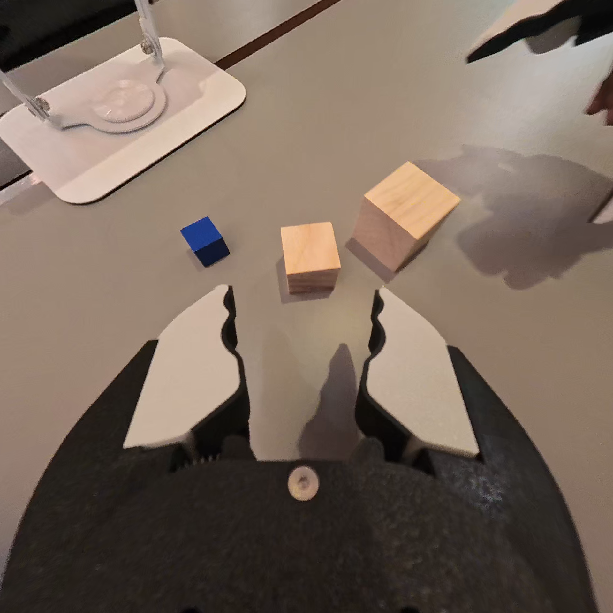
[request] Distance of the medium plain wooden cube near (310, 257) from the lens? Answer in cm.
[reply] 18.3
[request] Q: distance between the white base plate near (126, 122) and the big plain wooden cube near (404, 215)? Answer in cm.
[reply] 29.6
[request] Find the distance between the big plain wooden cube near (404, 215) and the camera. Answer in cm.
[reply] 18.1
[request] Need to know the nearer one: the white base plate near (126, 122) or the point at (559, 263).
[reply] point at (559, 263)
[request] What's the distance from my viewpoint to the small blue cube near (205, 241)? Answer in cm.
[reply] 20.1
